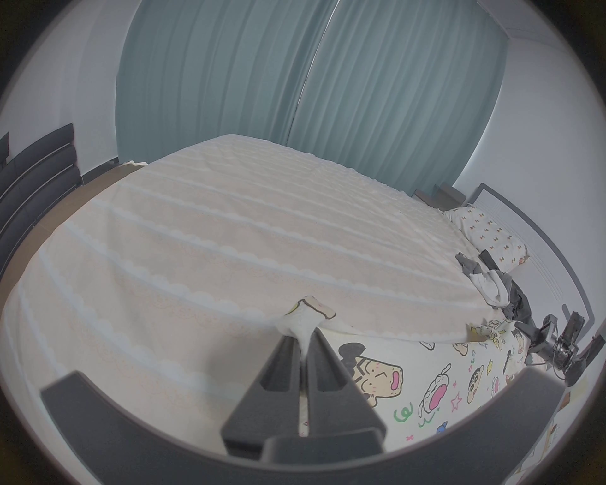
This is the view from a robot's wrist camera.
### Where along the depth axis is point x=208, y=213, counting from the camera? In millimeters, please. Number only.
258

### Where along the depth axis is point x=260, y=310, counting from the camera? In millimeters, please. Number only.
170

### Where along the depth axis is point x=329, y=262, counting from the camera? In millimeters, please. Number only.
262

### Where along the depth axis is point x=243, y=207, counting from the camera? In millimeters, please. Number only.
303

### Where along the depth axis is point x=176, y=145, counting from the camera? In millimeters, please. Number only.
1049

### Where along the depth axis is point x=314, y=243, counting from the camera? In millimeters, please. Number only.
286

